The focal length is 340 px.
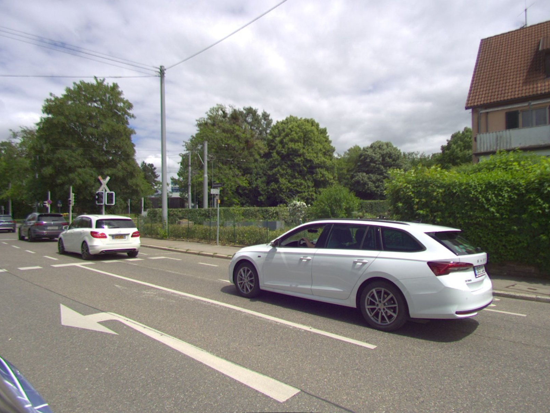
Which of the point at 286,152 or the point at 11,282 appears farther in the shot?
the point at 286,152

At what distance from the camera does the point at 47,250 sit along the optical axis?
15.5 metres

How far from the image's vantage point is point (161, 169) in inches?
803

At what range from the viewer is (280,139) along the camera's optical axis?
177ft

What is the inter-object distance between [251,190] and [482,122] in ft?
127

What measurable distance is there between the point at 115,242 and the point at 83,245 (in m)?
1.34

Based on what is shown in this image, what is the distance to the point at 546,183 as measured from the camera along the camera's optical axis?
7637mm

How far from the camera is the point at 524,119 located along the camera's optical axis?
17.1 metres

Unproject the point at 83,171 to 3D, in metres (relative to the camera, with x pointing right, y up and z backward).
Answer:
(-21.69, 3.83, -39.52)

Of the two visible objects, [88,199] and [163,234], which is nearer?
[163,234]

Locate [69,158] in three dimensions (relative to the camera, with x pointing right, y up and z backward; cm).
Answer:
(-2303, 519, -3919)

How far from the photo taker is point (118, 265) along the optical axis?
35.1 feet

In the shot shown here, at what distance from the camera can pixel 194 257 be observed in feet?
44.7

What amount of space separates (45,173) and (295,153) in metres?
31.2

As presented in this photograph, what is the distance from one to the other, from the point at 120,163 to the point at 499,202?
151 ft

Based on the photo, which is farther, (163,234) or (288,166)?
(288,166)

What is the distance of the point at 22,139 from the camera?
56818 millimetres

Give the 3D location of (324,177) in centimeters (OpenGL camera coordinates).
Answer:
(735, 420, -5060)

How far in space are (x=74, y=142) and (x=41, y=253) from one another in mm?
30590

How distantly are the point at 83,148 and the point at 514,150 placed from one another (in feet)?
140

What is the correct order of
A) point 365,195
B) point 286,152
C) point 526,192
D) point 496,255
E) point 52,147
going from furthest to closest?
point 365,195
point 286,152
point 52,147
point 526,192
point 496,255

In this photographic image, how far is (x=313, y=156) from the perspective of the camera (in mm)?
51021

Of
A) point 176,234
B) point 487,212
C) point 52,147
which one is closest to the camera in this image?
point 487,212
